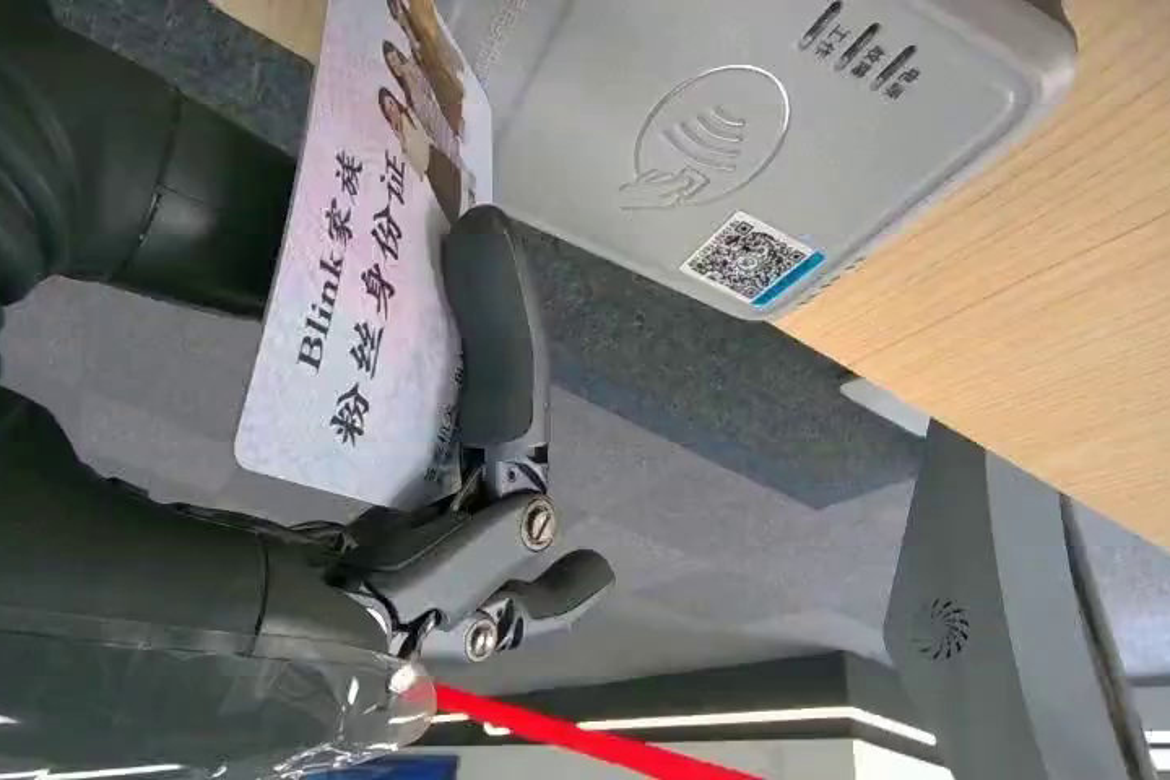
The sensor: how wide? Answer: Approximately 0.028 meters
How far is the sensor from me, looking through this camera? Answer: Approximately 0.140 meters
